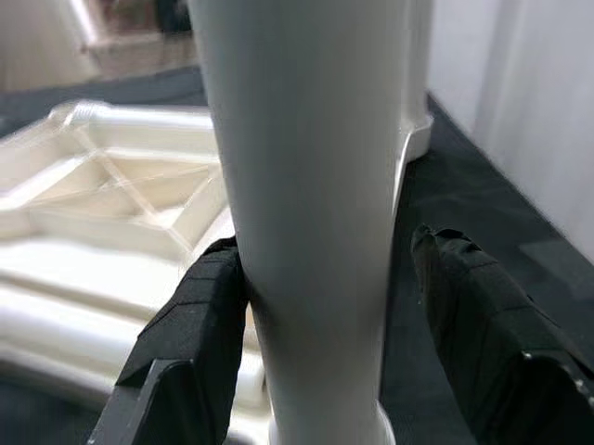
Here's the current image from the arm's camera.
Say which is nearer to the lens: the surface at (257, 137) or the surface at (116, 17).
surface at (257, 137)

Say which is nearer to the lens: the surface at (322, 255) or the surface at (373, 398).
surface at (322, 255)

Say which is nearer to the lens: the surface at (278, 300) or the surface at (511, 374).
surface at (511, 374)

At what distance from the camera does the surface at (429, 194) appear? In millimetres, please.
336

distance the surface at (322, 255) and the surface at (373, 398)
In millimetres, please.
57

